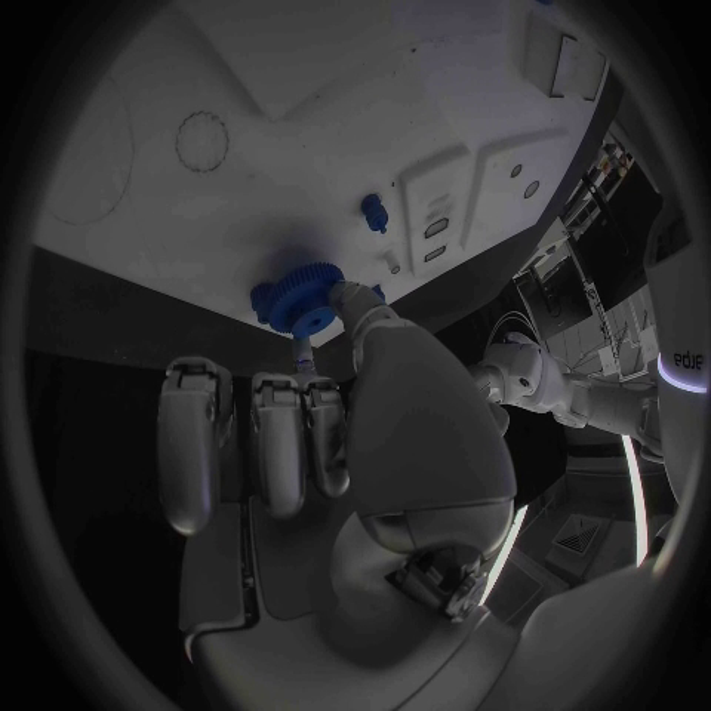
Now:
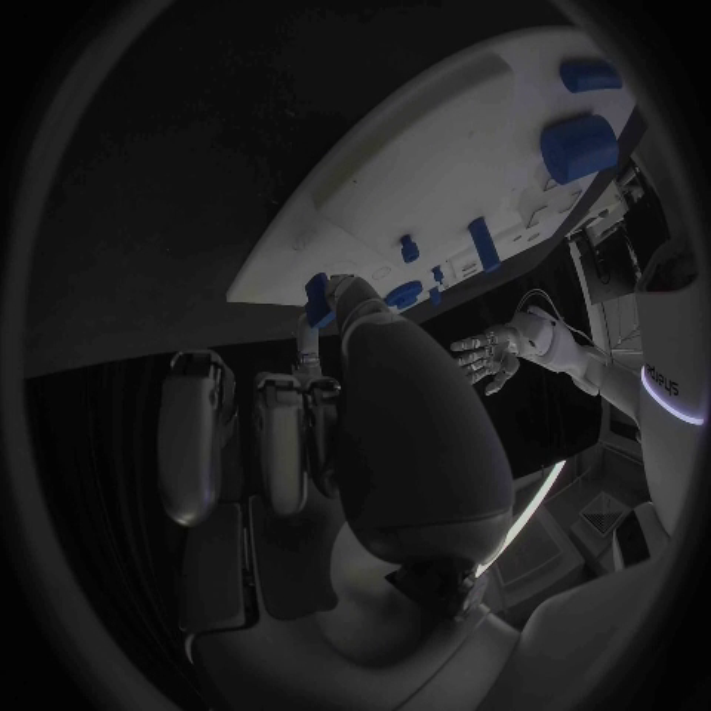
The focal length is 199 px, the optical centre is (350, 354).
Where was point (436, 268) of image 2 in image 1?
[370, 202]
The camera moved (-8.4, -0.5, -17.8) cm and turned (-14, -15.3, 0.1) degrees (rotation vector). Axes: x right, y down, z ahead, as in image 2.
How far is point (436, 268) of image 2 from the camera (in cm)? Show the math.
Same point in image 1: (370, 202)
Lens distortion: too large to triangulate
Estimated depth ≈ 26.3 cm
